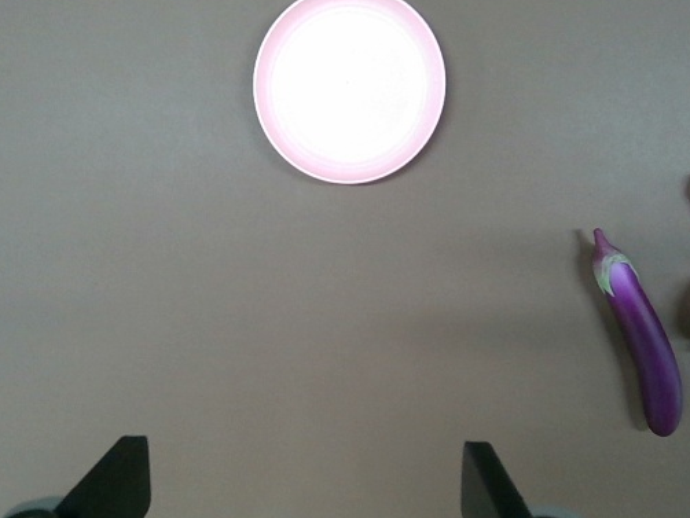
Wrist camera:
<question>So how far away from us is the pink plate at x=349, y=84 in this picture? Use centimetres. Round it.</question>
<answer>57 centimetres.</answer>
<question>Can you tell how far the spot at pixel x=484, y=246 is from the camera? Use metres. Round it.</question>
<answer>0.59 metres.</answer>
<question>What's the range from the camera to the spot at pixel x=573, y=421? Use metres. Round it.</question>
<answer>0.62 metres.</answer>
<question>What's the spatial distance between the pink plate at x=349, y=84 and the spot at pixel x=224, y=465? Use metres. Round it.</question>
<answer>0.47 metres.</answer>
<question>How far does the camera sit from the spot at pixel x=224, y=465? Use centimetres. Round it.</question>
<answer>65 centimetres.</answer>
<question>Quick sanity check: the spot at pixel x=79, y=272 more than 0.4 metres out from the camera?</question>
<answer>Yes.</answer>
